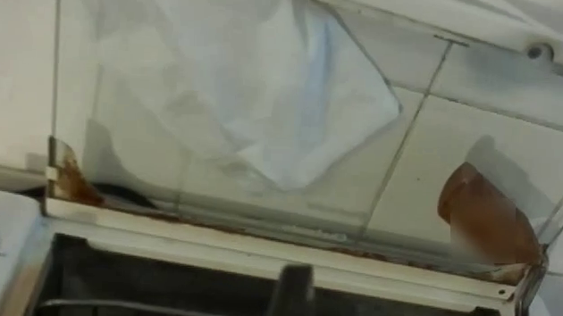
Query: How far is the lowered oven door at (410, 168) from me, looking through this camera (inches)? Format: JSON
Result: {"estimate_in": 14.7}
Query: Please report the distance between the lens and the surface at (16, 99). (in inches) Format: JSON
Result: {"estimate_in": 13.8}
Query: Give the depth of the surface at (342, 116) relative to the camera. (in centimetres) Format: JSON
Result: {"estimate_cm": 34.4}
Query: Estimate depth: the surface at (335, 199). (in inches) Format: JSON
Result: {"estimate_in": 15.2}
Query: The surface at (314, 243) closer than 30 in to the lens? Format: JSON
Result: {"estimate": true}
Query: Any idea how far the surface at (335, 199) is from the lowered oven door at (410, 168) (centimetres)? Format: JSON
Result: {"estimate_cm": 4.8}
